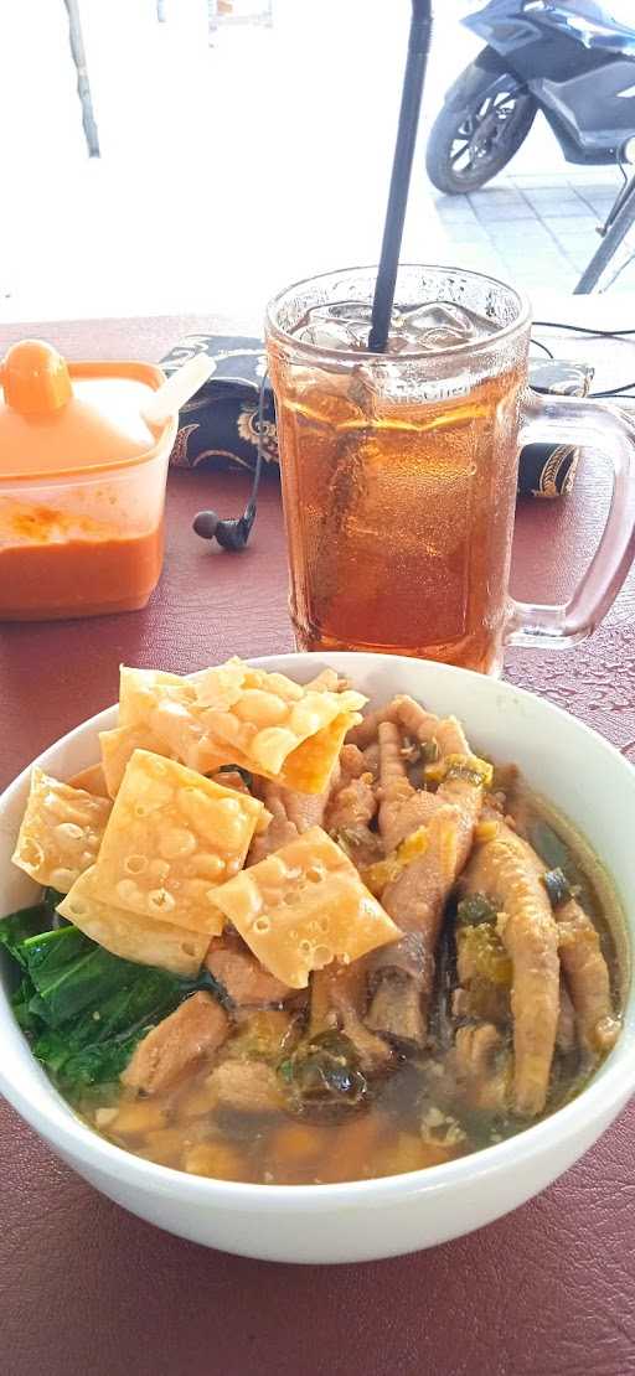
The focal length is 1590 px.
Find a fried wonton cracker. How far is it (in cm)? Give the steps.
Location: (305, 910)
Opposite edges: (215, 891), (398, 929)
Size in pixels = sqrt((398 - 215)**2 + (929 - 891)**2) = 187 px
True size ~ 5.1 cm
Depth = focal length * true size / size in pixels = 1590 * 5.1 / 187 = 43.4 cm
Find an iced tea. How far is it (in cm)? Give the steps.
Location: (398, 484)
Opposite edges: (368, 308), (412, 653)
Size in pixels = sqrt((412 - 368)**2 + (653 - 308)**2) = 348 px
True size ~ 12.2 cm
Depth = focal length * true size / size in pixels = 1590 * 12.2 / 348 = 55.7 cm
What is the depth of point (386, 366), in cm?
51.3
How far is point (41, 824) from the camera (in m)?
0.47
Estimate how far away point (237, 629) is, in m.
0.67
